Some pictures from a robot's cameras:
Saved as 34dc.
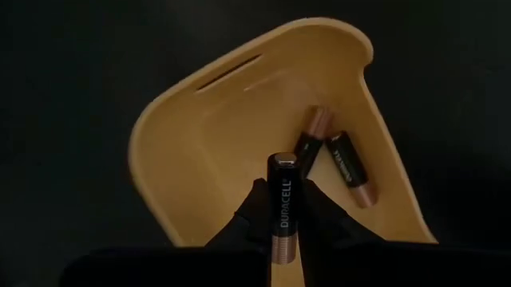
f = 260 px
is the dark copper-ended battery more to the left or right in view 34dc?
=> right
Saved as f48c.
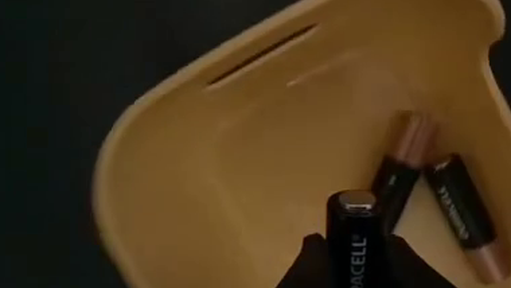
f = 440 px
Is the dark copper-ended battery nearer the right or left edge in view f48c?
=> right
